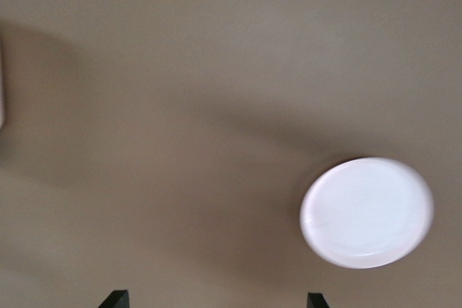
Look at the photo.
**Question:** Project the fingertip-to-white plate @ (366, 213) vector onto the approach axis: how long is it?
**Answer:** 31.2 centimeters

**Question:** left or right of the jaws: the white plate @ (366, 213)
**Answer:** right

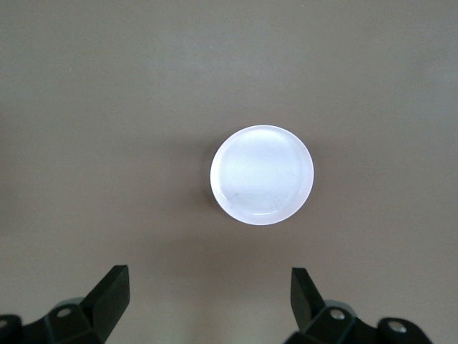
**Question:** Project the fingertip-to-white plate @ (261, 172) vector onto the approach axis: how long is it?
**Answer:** 35.0 centimeters

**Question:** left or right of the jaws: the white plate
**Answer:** right

